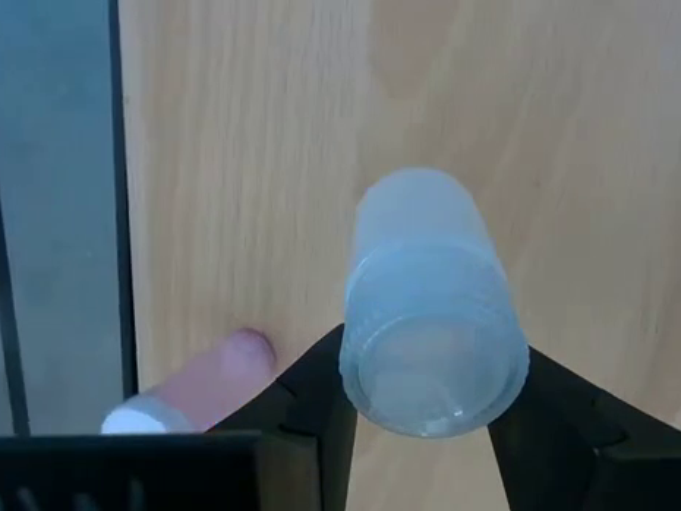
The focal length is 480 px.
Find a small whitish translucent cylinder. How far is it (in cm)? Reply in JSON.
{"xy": [435, 349], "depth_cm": 7.3}
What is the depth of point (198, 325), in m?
0.195
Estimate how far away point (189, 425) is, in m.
0.137
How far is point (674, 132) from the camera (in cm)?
13.3
